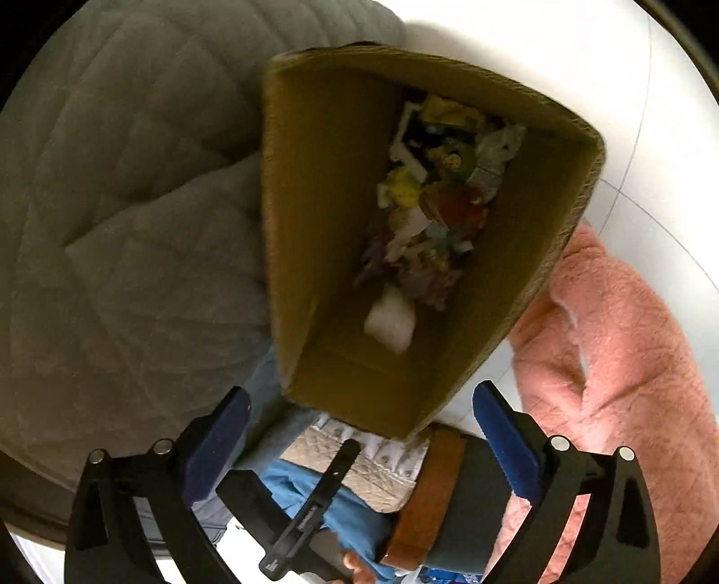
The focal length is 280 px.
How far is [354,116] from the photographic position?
0.231 metres

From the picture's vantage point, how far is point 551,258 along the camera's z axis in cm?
11.6

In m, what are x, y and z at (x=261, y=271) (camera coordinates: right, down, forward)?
(-0.095, -0.038, 0.247)

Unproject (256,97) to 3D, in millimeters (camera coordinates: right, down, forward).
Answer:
(-84, -170, 158)

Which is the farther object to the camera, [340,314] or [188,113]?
[340,314]

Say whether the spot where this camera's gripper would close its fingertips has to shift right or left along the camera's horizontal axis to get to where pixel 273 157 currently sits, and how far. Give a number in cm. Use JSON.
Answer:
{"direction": "left", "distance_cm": 5.9}

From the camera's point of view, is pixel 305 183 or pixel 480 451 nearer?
pixel 305 183

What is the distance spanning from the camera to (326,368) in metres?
0.399

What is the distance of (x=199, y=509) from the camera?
0.906ft

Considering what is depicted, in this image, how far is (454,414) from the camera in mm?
880

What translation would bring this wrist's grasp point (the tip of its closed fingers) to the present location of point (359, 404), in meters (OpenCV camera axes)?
(-0.005, 0.091, 0.239)

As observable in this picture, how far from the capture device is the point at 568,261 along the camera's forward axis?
1.082 feet

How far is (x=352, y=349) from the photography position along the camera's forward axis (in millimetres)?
431

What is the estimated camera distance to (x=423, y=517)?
0.703 meters

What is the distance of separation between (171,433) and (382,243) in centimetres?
43.1

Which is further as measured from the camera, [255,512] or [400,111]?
[400,111]

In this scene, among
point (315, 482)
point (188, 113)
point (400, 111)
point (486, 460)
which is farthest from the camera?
point (486, 460)

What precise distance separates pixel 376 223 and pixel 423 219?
0.091m

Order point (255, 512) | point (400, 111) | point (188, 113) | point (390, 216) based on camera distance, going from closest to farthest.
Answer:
point (188, 113)
point (255, 512)
point (400, 111)
point (390, 216)

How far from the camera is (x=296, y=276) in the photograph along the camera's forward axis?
0.274 metres

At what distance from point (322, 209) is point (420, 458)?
86.6 cm

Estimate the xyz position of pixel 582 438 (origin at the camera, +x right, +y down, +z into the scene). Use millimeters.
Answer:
(293, 168, 252)

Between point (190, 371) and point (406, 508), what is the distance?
32.55 inches

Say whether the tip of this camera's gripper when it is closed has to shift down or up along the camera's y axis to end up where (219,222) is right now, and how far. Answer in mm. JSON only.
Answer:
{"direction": "up", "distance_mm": 102}

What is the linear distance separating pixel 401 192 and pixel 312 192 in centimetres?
21.7

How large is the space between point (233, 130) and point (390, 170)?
0.299m

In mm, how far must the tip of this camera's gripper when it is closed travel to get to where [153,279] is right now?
151
